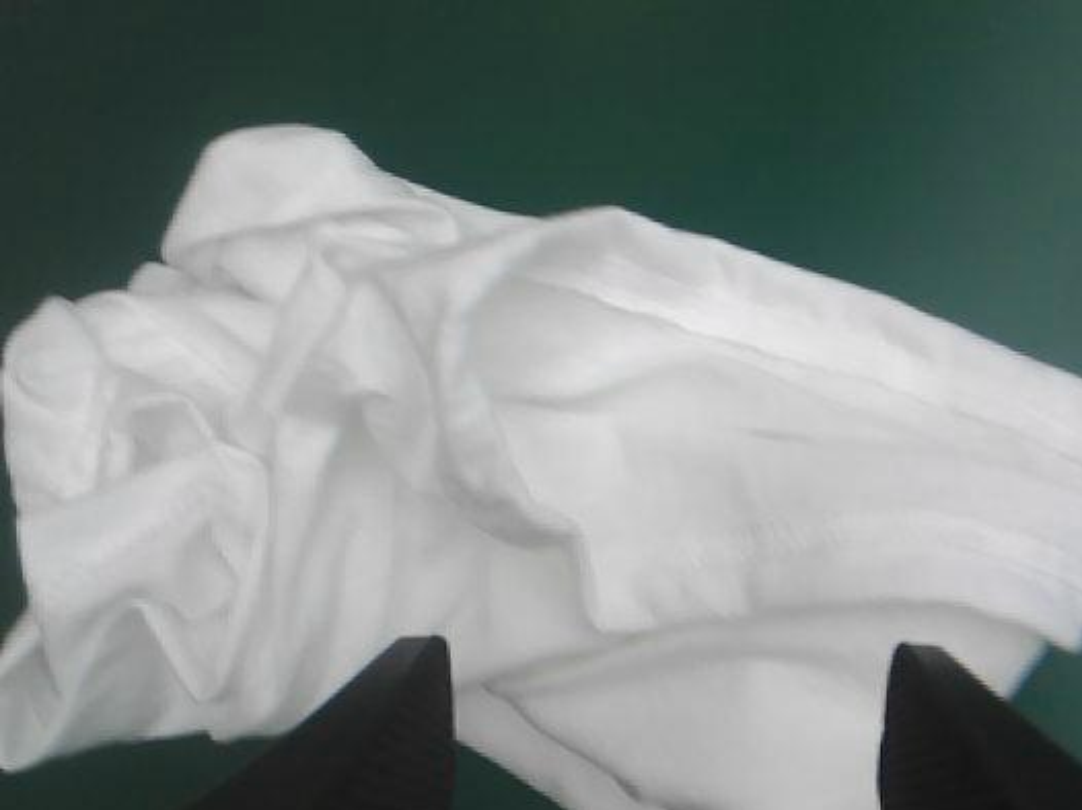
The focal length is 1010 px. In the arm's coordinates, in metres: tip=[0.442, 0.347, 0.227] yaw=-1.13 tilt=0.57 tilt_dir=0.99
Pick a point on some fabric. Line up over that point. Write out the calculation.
Fabric: pixel (673, 471)
Where the gripper would land: (810, 649)
Gap right in the picture: about -0.028 m
Gap up in the picture: about 0.037 m
Picture right, in the arm's axes = (cos(yaw), sin(yaw)) = (cos(-1.13), sin(-1.13)) = (0.427, -0.904)
Picture up, in the arm's axes = (-sin(yaw), cos(yaw)) = (0.904, 0.427)
Move = gap right * picture right + gap up * picture up = -0.028 * (0.427, -0.904) + 0.037 * (0.904, 0.427) = (0.021, 0.041) m
New position = tip + move = (0.442, 0.347) + (0.021, 0.041) = (0.463, 0.388) m
Distance to move = sqrt(0.021^2 + 0.041^2) = 0.046 m
Already lined up (within 0.02 m)? 0.046 >= 0.02, so no
